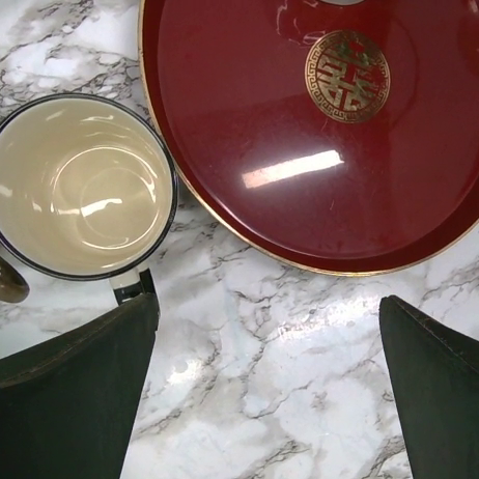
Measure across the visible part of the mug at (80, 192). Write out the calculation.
True size ≈ 8.8 cm
Edge pixels: (47, 274), (116, 104)
Apparent size = √((116 - 47)² + (274 - 104)²) = 183 px
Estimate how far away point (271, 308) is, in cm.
30.9
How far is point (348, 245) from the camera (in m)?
0.317
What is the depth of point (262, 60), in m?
0.293
